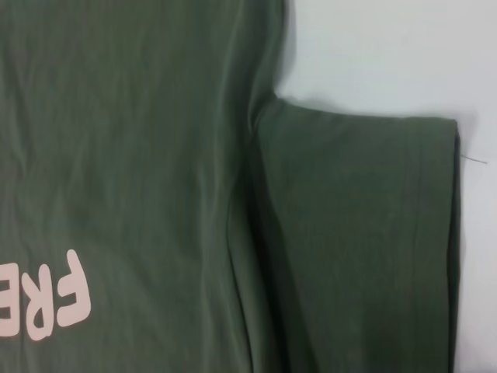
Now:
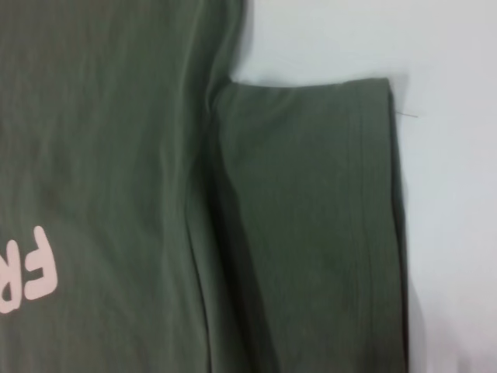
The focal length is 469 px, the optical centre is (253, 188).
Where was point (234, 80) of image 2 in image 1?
[278, 96]
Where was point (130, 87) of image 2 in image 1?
[165, 104]
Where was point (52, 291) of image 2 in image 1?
[85, 317]
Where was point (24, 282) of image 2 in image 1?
[56, 308]
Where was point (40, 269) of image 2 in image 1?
[73, 294]
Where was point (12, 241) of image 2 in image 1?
[43, 265]
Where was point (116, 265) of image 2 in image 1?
[153, 290]
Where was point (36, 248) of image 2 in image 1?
[69, 272]
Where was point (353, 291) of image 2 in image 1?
[418, 323]
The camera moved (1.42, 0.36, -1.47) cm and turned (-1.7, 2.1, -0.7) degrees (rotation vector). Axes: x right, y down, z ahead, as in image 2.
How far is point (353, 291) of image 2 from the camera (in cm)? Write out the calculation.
Match in image 1: (418, 323)
Lens distortion: small
Corrected for the turn = (418, 323) rotated by (1.7, -2.1, 0.7) degrees = (396, 308)
Parallax in x = 396 − 353 = 43 px
Pixels from centre = 396 − 253 = 143 px
Depth = (focal length × move right − pixels from centre × move ahead) / parallax = (469 × 1.42 − 143 × (-1.47)) / 43 = (665.98 − (-210.21)) / 43 = 876.19 / 43 = 20.4 cm
